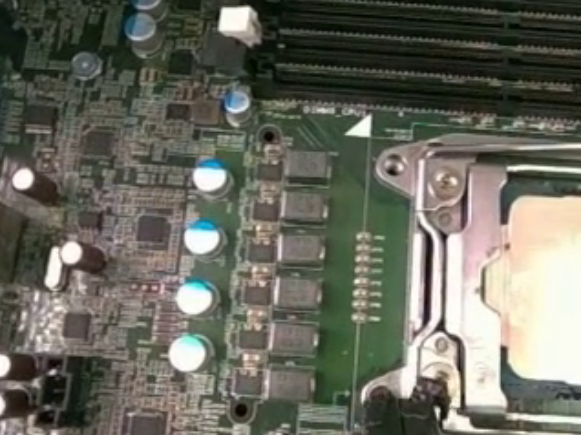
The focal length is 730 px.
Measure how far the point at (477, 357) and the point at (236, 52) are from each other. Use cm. It comes to 9.1 centimeters.
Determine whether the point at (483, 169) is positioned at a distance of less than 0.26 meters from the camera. Yes
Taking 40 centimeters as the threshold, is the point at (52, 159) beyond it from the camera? No
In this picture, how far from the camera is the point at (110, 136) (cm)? About 18.9 centimeters.
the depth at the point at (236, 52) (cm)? It's 17.2 centimeters away.
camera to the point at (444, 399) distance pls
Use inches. Looks like 6.6 inches.
